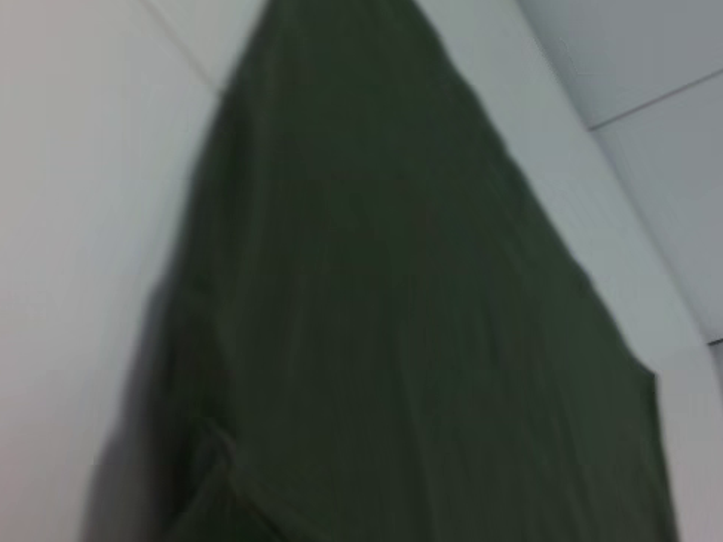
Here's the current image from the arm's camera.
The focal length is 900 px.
Say which is nearer to the lens: the spot at pixel (131, 314) or the shirt at (406, 340). Answer: the spot at pixel (131, 314)
Say which is nearer to the lens: the spot at pixel (561, 265) or the spot at pixel (722, 349). Answer: the spot at pixel (561, 265)
Say which is nearer to the lens: the spot at pixel (31, 420) or the spot at pixel (322, 299). Answer: the spot at pixel (31, 420)
The spot at pixel (150, 227) — depth? A rough figure will do. Write numbers in words. Answer: ten inches
Distance of the spot at pixel (150, 227) relative to the shirt at (406, 340)? A rough figure will do. Write numbers in words. Answer: six inches
From this vantage point, how far off is the spot at pixel (171, 80)? A rough figure will do. Write numbers in words. Answer: twelve inches
How far apart, point to point, are the spot at pixel (561, 265) and the spot at pixel (171, 80)? A rough figure will do. Write numbers in words. Answer: sixteen inches
Report the point-to-point distance between the spot at pixel (31, 420) and the spot at pixel (131, 314). A rough figure will do. Write numbers in words. Answer: two inches
